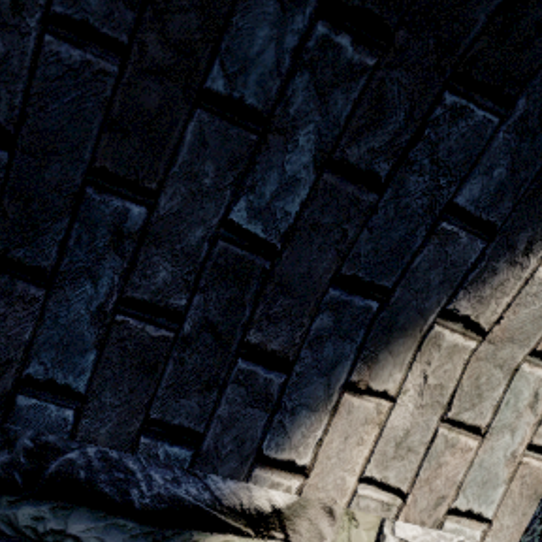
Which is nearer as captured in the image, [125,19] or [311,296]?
[125,19]

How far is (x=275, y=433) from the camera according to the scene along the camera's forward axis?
103 centimetres

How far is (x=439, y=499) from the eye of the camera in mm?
1144

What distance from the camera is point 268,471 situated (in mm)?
1042

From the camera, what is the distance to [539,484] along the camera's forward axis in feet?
3.93

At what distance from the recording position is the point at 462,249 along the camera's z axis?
3.29 ft

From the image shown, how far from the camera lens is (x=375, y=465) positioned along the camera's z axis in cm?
109

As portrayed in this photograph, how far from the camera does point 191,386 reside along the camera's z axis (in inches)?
38.7

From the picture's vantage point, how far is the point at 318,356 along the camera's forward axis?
1.03 metres

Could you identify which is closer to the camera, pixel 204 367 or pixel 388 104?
pixel 388 104

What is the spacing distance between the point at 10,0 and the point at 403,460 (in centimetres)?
96

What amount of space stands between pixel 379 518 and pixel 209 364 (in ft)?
1.51

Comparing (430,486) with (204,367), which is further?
(430,486)

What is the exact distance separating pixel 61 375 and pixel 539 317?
0.83 metres

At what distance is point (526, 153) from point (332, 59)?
0.33m

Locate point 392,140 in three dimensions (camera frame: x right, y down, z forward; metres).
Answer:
(0.17, -0.19, 0.91)

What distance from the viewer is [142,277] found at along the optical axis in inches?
36.8

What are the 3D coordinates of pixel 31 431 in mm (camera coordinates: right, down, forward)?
(-384, 259, 926)

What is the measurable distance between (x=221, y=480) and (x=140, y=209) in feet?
1.59

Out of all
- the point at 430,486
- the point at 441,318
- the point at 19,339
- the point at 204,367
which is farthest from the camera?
the point at 430,486

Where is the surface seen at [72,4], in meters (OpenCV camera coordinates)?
(-0.25, -0.33, 0.78)

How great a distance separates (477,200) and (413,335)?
26 cm

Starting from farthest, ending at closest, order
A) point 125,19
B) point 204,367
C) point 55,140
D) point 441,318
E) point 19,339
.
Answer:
point 441,318, point 204,367, point 19,339, point 55,140, point 125,19
